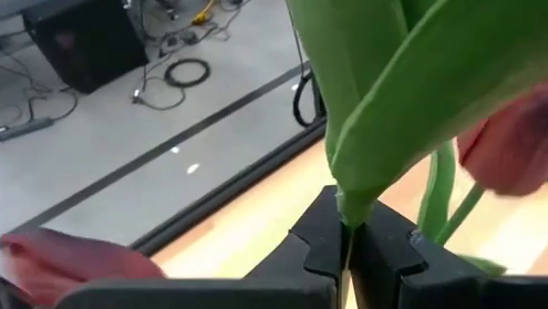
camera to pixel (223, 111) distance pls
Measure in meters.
1.979 meters
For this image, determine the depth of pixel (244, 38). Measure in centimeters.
248.7 centimeters
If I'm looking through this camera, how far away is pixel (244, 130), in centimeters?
184.9 centimeters
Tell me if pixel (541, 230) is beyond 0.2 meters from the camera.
yes
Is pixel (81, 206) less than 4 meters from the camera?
yes
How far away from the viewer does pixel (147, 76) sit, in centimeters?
231.8 centimeters
